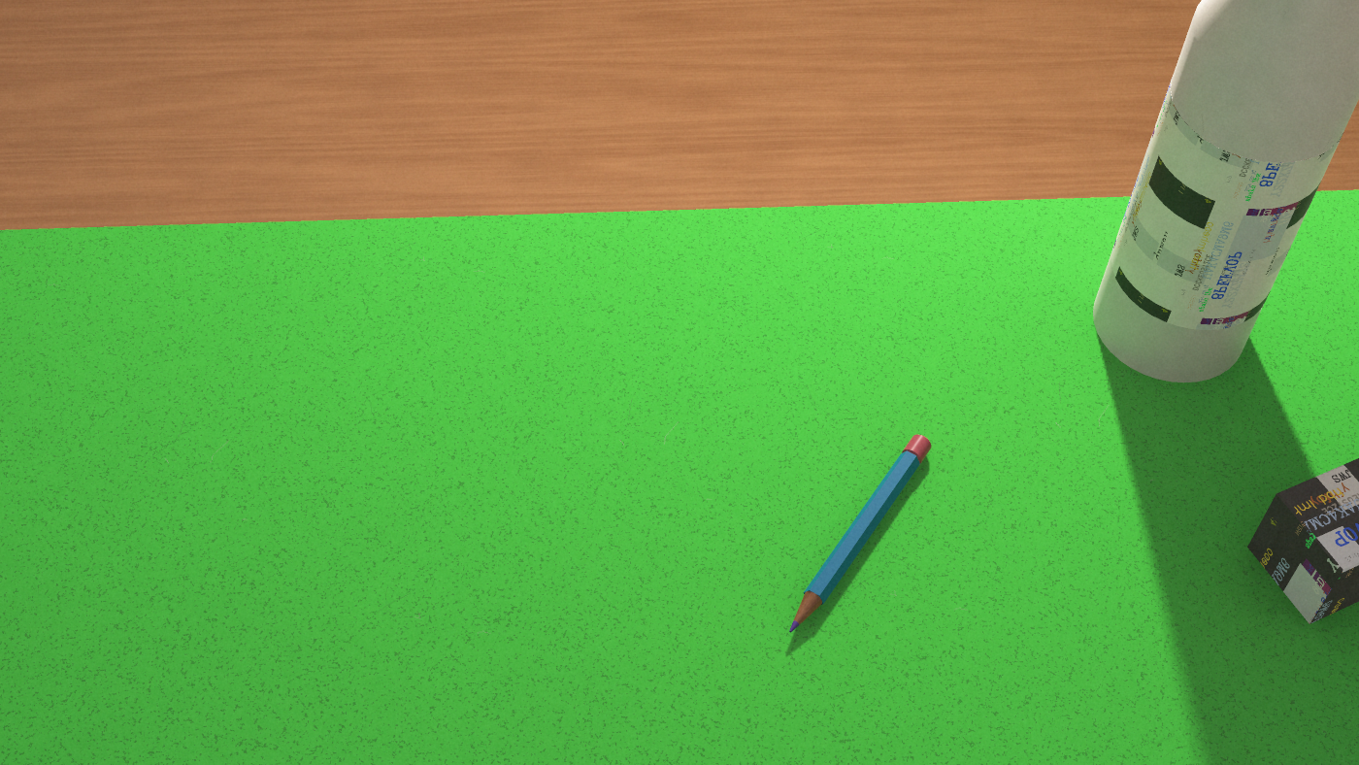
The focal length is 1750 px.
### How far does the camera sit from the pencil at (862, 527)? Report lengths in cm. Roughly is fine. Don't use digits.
seventy-eight centimetres

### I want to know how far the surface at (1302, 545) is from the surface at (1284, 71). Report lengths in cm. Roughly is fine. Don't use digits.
twenty centimetres

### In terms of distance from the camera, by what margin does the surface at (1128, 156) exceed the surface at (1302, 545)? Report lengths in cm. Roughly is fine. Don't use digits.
one hundred ten centimetres

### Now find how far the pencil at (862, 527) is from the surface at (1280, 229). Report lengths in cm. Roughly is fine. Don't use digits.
twenty-three centimetres

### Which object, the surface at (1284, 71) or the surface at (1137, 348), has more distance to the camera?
the surface at (1137, 348)

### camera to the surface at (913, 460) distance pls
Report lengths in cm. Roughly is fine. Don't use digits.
eighty-one centimetres

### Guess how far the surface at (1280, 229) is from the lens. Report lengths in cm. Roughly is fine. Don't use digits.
seventy-eight centimetres

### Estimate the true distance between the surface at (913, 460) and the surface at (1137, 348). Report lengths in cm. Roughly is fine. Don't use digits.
thirteen centimetres

